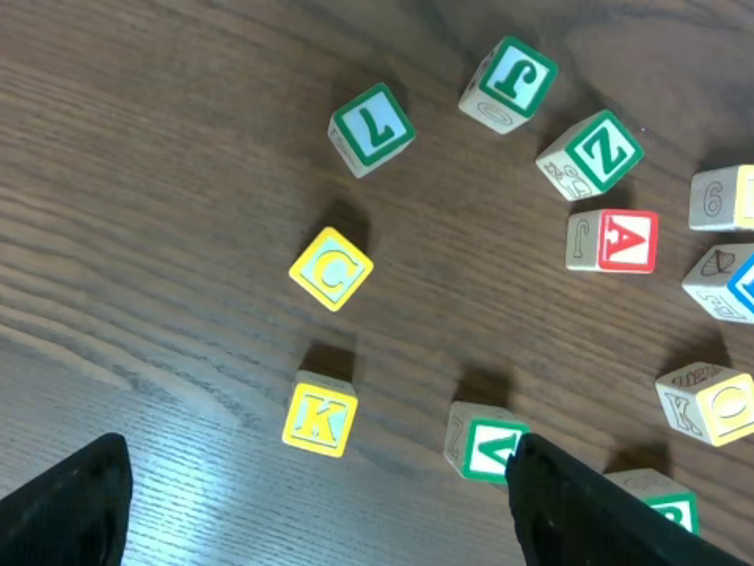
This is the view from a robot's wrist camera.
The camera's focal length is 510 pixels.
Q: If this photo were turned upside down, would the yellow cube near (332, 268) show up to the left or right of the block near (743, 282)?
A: right
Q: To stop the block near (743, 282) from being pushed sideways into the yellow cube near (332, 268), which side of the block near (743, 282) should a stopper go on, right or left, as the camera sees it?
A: left
